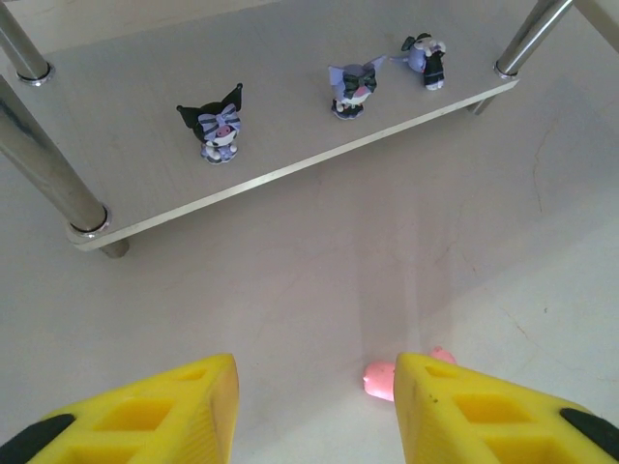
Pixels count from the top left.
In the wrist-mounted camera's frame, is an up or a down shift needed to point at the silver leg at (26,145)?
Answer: up
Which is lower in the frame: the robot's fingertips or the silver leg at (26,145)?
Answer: the robot's fingertips
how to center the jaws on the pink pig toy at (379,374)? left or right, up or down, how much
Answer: 5.7 centimeters right and 17.8 centimeters down
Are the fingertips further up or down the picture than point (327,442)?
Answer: up
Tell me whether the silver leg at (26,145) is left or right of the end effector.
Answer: left
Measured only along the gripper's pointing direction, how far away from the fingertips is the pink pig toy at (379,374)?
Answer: about 17.0 centimeters
